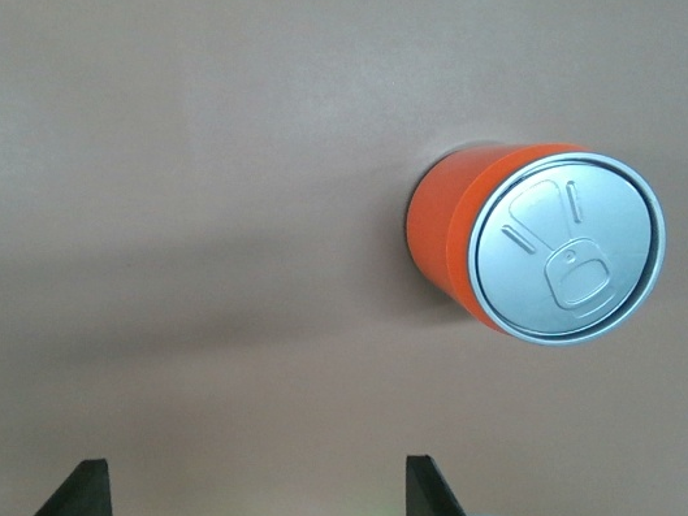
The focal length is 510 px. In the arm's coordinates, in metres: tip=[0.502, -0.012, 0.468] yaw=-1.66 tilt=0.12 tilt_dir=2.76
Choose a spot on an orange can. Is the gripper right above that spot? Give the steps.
Orange can: at (541, 237)
Where the gripper would land: (292, 243)
Offset right in the picture ≈ 0.215 m
Offset up in the picture ≈ 0.033 m
Picture right, in the arm's axes = (cos(yaw), sin(yaw)) = (cos(-1.66), sin(-1.66)) = (-0.089, -0.996)
Picture up, in the arm's axes = (-sin(yaw), cos(yaw)) = (0.996, -0.089)
Move = offset right × picture right + offset up × picture up = 0.215 × (-0.089, -0.996) + 0.033 × (0.996, -0.089) = (0.014, -0.217) m
New position = tip + move = (0.502, -0.012) + (0.014, -0.217) = (0.516, -0.229) m
Length of the move = √(0.014² + (-0.217)²) = 0.217 m
Lined up (within 0.02 m)? 0.217 ≥ 0.02, so no
